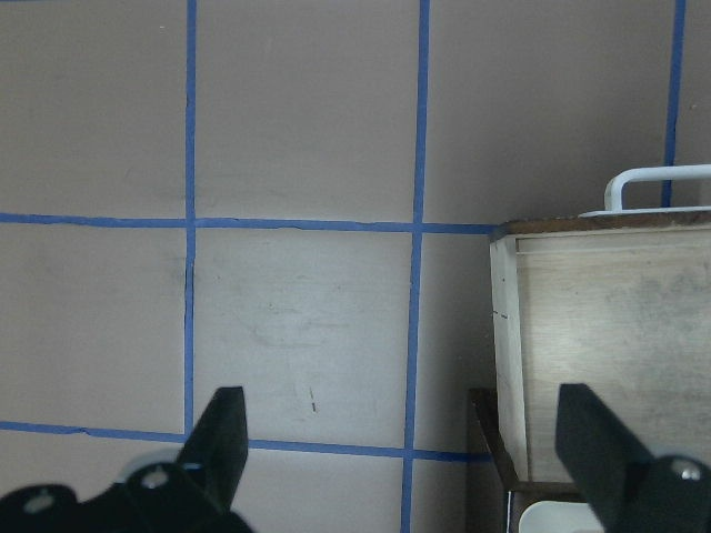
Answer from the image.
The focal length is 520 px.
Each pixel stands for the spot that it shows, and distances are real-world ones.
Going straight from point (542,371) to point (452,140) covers 0.243 m.
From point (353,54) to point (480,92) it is 0.132 m.
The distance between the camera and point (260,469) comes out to 0.558 m.
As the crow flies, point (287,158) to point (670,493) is 0.487 m.
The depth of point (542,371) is 0.400 m.
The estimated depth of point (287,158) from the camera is 0.535 m.
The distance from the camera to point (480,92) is 0.512 m.
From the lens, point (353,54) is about 0.521 m away.
